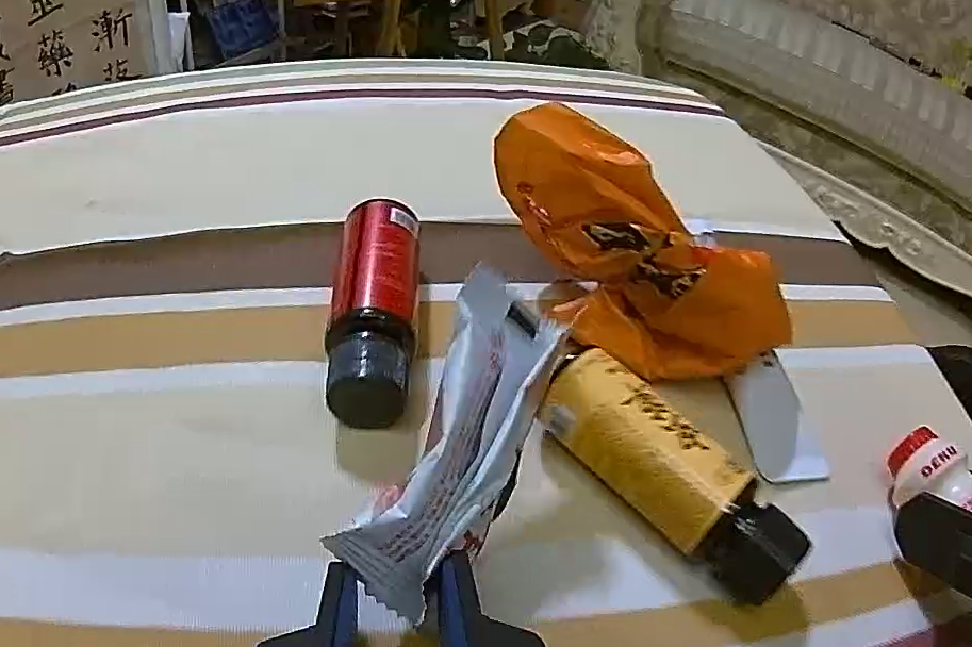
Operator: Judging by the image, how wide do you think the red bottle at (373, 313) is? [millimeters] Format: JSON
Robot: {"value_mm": 21}
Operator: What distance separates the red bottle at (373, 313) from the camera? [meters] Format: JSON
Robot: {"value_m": 0.159}
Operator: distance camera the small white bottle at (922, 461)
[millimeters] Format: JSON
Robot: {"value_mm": 127}
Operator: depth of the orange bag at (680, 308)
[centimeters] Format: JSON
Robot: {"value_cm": 15.0}
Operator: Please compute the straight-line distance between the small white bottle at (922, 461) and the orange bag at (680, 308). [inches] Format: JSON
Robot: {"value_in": 3.1}
